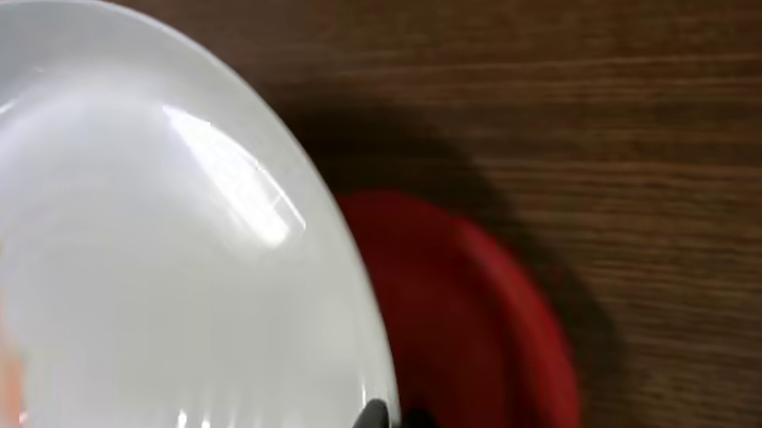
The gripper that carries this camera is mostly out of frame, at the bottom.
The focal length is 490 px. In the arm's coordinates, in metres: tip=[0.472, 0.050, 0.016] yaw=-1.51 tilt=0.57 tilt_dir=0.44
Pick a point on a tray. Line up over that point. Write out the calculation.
Tray: pixel (476, 354)
Where the gripper would land: (419, 398)
Error right in the picture ≈ 0.014 m
Error up in the picture ≈ 0.011 m
Picture right, in the arm's axes = (cos(yaw), sin(yaw)) = (cos(-1.51), sin(-1.51)) = (0.061, -0.998)
Picture up, in the arm's axes = (-sin(yaw), cos(yaw)) = (0.998, 0.061)
Move = error right × picture right + error up × picture up = 0.014 × (0.061, -0.998) + 0.011 × (0.998, 0.061) = (0.012, -0.013) m
New position = tip + move = (0.472, 0.050) + (0.012, -0.013) = (0.484, 0.037) m
Distance to move = √(0.012² + (-0.013)²) = 0.018 m
Lined up already (within 0.02 m)? 0.018 < 0.02, so yes
